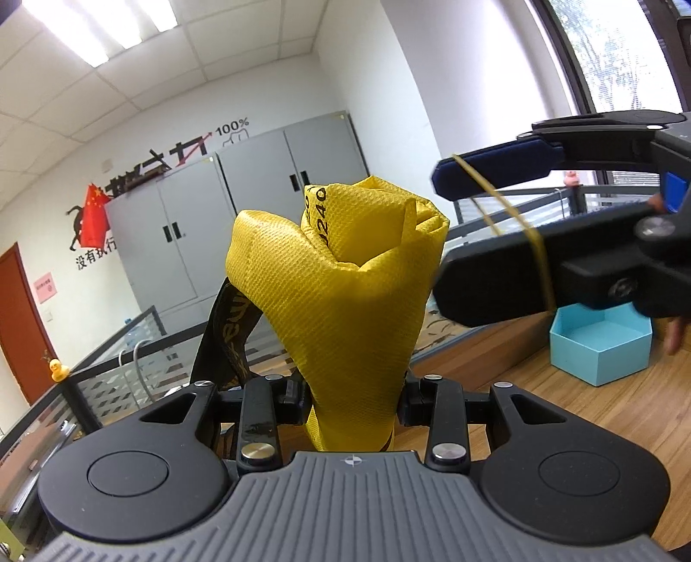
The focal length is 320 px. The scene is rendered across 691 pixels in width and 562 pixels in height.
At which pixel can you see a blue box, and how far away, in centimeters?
(600,342), 61.5 centimeters

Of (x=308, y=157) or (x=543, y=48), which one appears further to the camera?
(x=308, y=157)

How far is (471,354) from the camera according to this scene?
65.4 cm

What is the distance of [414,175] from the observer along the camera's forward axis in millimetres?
1614

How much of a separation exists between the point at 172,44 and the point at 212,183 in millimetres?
1073

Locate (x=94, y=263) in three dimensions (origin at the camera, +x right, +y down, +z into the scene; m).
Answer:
(-2.340, -0.194, 2.204)

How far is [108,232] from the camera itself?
2.08m

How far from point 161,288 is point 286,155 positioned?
1303mm

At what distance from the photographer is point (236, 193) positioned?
2.05 m

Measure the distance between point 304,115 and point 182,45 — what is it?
1214 millimetres

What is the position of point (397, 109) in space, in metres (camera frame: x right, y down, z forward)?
(0.212, -0.890, 1.472)

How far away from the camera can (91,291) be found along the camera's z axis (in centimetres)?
223.4

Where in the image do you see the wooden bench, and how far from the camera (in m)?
(496, 368), 0.683 m

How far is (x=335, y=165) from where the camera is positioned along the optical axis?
7.093ft

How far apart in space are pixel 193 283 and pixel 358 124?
5.282 feet

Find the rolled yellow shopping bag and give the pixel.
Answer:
(341,281)

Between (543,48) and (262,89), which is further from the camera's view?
(262,89)

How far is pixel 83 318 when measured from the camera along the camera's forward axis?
224.5 cm

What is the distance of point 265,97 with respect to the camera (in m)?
2.33

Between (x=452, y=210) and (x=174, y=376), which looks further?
(x=452, y=210)
